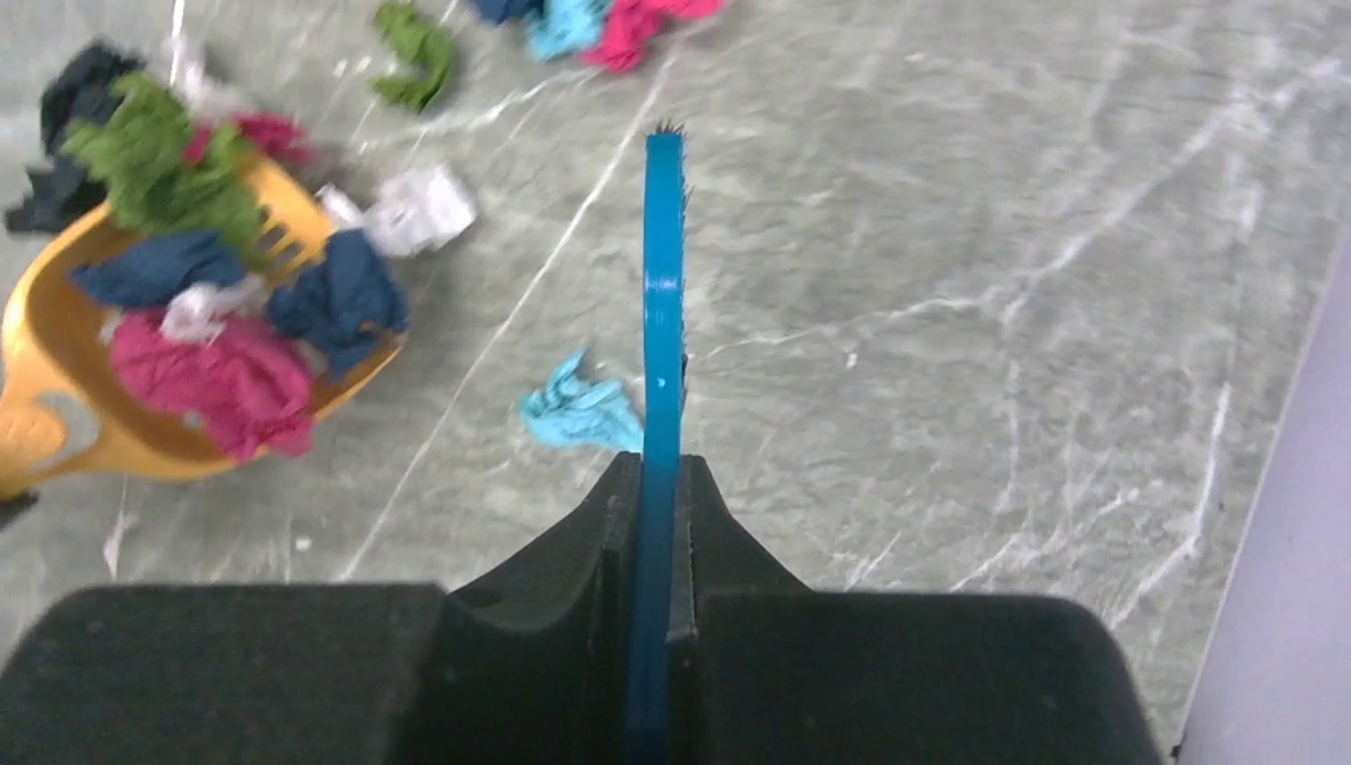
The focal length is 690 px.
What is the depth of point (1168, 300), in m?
0.376
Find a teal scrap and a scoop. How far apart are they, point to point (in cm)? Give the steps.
Teal scrap: at (579, 411), depth ≈ 32.4 cm
Scoop: at (64, 384), depth ≈ 24.1 cm
Offset in the image plane ≈ 17.0 cm
Depth offset = 32.4 - 24.1 = 8.3 cm
Straight-line distance = √(offset in the image plane² + depth offset²) = √(17.0² + 8.3²) = 18.9 cm
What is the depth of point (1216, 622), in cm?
41.1
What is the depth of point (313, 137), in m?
0.315
